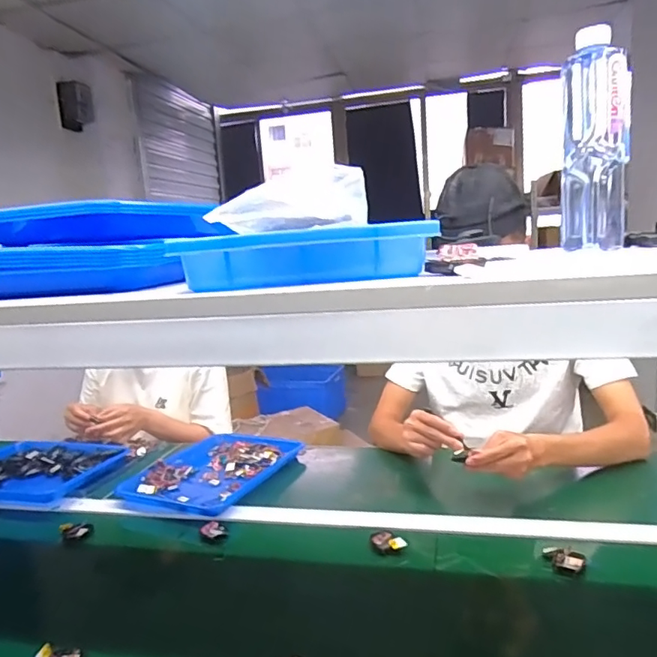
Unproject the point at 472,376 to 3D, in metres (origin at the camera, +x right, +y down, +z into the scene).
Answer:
(0.302, 0.100, 1.119)

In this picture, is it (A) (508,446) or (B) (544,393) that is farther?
(B) (544,393)

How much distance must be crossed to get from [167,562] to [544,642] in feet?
2.880

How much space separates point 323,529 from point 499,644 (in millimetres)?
562

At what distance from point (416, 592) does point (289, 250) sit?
0.907 meters

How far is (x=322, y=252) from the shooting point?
0.425m

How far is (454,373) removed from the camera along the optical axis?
1150 mm

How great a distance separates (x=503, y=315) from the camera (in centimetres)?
35.7

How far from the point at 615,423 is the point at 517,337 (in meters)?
0.709

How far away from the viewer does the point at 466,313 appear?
0.359 m

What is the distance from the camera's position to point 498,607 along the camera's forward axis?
43.10 inches

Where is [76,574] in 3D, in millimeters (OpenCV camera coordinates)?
(-749, 731, 1578)

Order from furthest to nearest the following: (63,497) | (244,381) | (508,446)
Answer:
(244,381) → (63,497) → (508,446)

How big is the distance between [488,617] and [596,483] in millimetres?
381

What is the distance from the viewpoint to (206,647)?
1265 mm

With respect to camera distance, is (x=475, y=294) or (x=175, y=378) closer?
(x=475, y=294)

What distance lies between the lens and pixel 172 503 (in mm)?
914

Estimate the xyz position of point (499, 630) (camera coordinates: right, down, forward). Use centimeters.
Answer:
(35.2, 62.0, 109.2)

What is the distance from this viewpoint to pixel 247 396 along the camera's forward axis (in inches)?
110.09

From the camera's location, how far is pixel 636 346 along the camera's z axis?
1.131 ft

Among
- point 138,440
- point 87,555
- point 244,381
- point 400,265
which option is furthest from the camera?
point 244,381

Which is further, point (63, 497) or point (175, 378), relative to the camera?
point (175, 378)

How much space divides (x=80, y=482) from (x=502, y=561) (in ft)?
2.515
